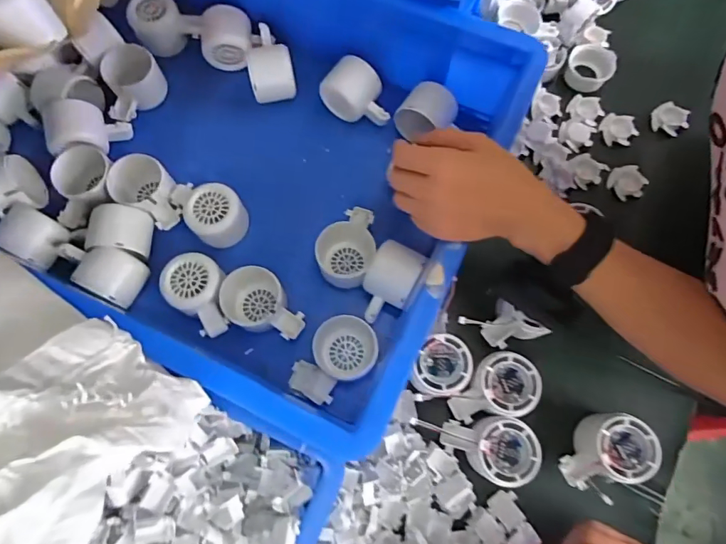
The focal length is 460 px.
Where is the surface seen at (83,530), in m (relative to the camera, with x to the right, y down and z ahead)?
(-0.136, 0.126, 0.224)

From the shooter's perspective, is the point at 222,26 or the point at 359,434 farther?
the point at 222,26

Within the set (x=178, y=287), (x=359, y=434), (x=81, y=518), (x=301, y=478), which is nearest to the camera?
(x=81, y=518)

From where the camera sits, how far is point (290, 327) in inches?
17.73

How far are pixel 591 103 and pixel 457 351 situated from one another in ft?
1.156

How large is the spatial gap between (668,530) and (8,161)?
1.415 m

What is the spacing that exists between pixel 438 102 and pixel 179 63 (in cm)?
32.5

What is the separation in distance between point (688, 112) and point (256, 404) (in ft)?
1.915

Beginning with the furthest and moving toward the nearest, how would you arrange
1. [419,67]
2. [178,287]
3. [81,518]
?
1. [419,67]
2. [178,287]
3. [81,518]

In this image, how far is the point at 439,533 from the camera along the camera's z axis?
0.419 meters

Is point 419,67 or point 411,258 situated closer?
point 411,258

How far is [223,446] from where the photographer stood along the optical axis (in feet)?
1.292

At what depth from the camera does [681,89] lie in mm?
561

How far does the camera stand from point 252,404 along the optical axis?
0.347 meters

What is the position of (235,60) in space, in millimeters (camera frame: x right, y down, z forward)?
(-152, -252, 548)

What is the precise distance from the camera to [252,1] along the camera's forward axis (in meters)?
0.523

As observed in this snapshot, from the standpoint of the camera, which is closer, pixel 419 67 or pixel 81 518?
pixel 81 518

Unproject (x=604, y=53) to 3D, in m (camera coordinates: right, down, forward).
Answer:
(0.293, -0.265, 0.559)

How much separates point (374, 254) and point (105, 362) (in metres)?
0.247

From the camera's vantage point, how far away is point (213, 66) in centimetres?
55.6

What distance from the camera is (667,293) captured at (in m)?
0.342

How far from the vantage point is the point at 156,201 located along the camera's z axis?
0.484 meters

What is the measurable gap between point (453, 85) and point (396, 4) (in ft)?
0.344
